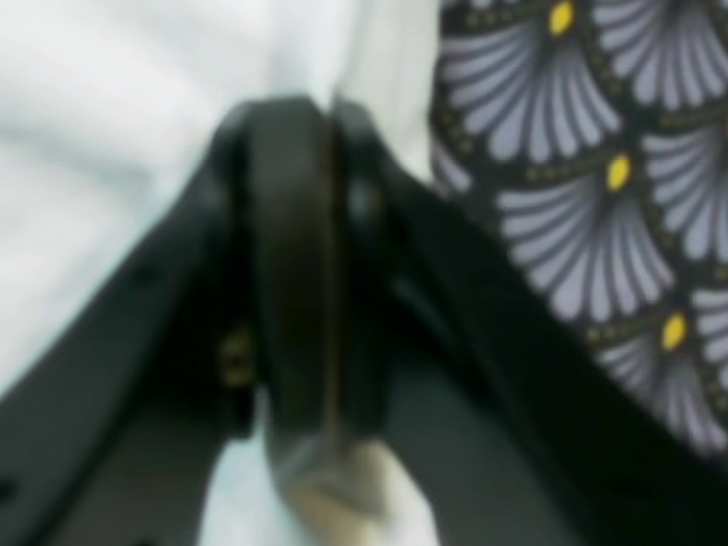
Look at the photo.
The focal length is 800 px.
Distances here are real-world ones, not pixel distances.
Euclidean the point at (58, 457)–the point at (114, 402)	0.3 in
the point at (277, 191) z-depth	3.7 in
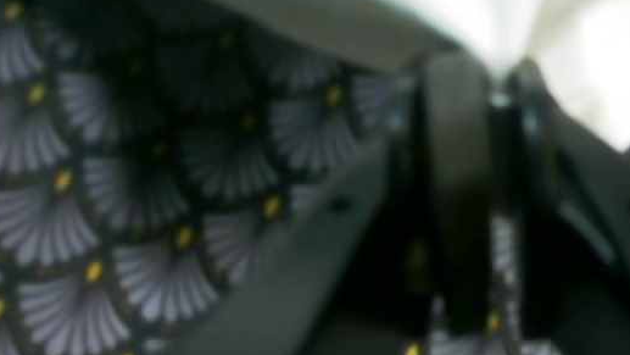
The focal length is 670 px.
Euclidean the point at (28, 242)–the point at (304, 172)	3.2 in
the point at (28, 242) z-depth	8.8 in
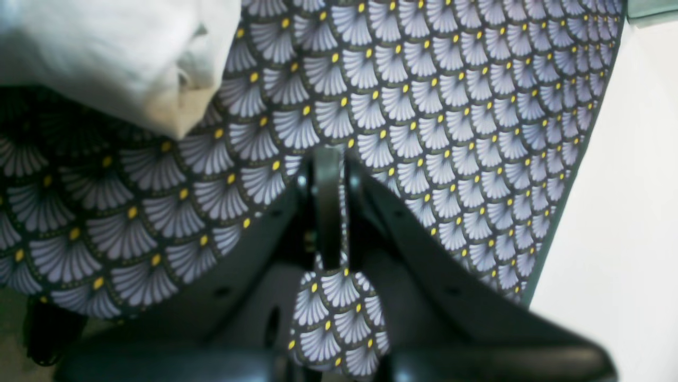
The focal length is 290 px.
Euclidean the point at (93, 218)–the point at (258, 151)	3.6 in
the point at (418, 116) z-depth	8.6 in
